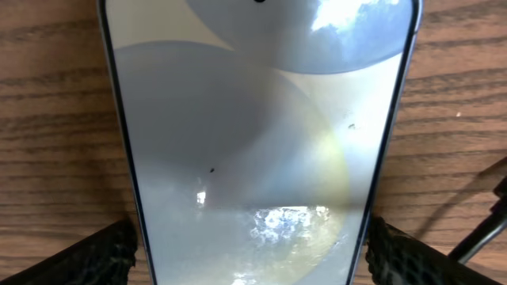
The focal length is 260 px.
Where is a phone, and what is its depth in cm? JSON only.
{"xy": [257, 81], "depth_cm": 7.1}
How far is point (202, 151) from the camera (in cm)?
8.0
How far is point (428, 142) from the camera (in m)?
0.08
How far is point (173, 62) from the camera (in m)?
0.07
